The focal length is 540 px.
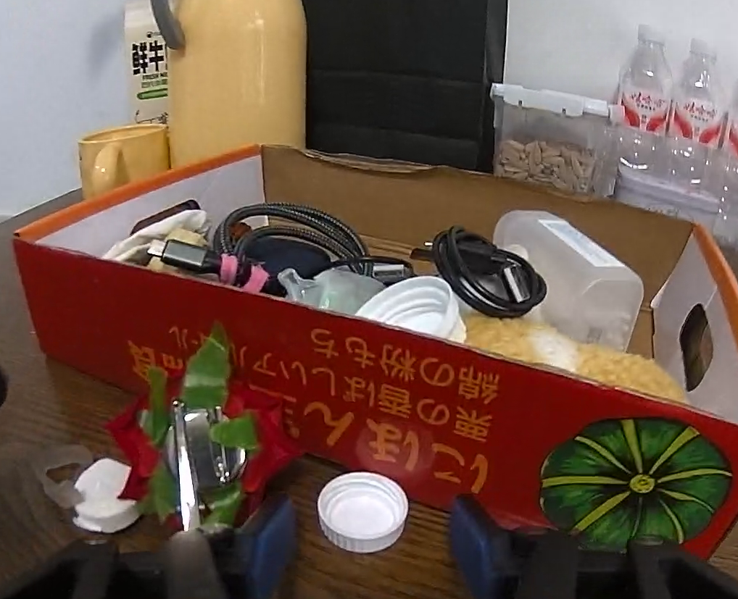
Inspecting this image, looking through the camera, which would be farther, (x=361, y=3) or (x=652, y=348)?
(x=361, y=3)

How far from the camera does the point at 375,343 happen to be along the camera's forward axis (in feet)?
0.51

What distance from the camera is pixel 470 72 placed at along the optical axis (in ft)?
1.62

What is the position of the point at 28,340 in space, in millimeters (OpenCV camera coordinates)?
(-201, 17, 274)

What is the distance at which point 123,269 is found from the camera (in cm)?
18.9

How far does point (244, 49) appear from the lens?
443 millimetres

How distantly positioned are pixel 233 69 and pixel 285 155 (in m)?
0.12

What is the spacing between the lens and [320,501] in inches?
6.69

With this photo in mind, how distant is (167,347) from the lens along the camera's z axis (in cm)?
19.8

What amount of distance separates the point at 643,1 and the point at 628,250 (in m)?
0.38

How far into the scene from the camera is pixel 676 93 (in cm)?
48.7

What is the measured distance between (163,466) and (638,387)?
0.16 metres

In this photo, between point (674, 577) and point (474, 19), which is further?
point (474, 19)

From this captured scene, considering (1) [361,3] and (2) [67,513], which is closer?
(2) [67,513]

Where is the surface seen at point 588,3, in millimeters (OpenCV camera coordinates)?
(244, -348, 513)

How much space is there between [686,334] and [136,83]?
60.4cm

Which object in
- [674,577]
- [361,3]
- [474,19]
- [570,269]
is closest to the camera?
[674,577]

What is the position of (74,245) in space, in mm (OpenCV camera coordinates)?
(-160, -34, 263)

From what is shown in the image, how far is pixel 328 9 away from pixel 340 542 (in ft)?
1.80

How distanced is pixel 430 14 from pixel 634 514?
0.50m

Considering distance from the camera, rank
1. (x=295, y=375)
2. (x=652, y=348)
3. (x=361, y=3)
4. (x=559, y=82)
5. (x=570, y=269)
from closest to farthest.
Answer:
1. (x=295, y=375)
2. (x=570, y=269)
3. (x=652, y=348)
4. (x=361, y=3)
5. (x=559, y=82)

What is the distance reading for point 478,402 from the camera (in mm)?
149

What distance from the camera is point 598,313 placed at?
0.22 meters
